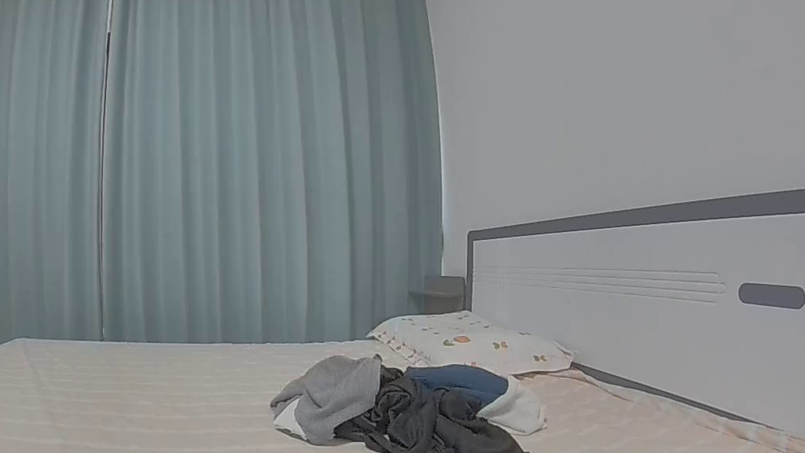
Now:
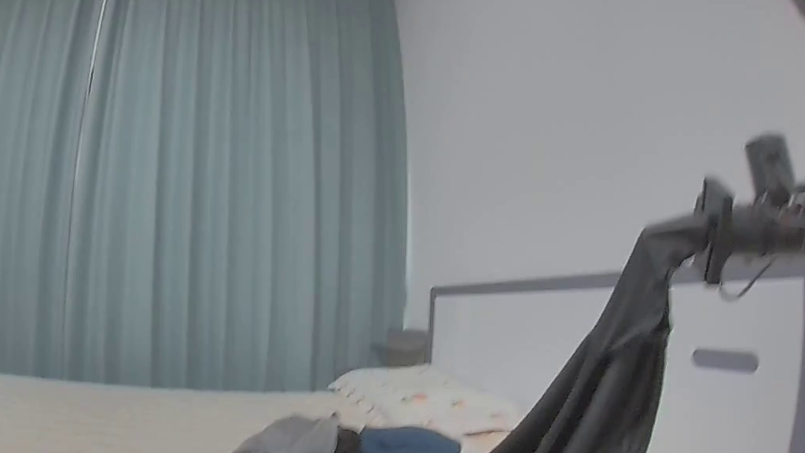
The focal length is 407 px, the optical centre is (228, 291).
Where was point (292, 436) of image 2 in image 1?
[335, 378]
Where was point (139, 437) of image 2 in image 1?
[181, 389]
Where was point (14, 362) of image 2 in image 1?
[53, 329]
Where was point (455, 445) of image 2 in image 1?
[501, 382]
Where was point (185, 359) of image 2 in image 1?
[221, 313]
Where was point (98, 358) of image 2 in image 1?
[137, 318]
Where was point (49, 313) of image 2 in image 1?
[84, 278]
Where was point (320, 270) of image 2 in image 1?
[353, 220]
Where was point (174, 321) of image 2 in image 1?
[209, 278]
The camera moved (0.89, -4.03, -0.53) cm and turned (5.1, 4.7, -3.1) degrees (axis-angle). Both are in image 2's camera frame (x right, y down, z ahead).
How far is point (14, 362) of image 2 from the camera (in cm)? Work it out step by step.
Same point in image 1: (53, 329)
Lens distortion: too large to triangulate
Estimated depth ≈ 186.6 cm
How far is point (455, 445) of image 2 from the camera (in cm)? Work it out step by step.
Same point in image 1: (501, 382)
Lens distortion: too large to triangulate
Estimated depth ≈ 70.3 cm
